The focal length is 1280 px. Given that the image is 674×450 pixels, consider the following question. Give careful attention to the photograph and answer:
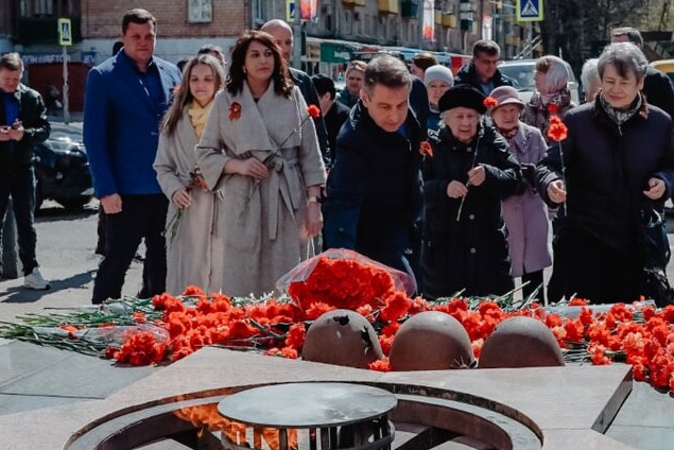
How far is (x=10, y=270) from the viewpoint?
439 inches

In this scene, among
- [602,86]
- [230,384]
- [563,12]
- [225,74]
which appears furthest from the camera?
[563,12]

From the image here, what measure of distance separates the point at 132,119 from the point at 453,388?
4.20m

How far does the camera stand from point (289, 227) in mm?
6651

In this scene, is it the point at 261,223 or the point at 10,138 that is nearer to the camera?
the point at 261,223

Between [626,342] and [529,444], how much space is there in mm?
1105

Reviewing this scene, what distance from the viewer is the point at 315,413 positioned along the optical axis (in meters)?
3.16

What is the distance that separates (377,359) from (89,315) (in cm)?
162

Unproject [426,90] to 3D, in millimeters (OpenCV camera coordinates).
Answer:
(663, -999, 9455)

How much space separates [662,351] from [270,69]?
2896 millimetres

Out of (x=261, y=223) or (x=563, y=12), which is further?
(x=563, y=12)

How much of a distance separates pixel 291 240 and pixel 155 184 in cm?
134

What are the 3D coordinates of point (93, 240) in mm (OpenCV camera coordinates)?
(-2651, 167, 14134)

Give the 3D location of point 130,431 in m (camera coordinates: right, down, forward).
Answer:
(-0.59, 0.59, 3.68)

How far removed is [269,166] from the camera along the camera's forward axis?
6.60m

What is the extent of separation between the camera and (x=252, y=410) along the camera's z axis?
10.5 feet

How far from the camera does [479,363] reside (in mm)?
4241

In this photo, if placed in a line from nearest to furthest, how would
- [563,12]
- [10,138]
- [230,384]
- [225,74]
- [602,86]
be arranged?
[230,384] → [602,86] → [225,74] → [10,138] → [563,12]

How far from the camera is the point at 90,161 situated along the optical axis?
754cm

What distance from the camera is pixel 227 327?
4.88 m

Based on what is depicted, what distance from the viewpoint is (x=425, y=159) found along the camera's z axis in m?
6.82

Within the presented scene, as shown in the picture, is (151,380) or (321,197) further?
(321,197)

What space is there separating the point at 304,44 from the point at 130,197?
40.7 metres
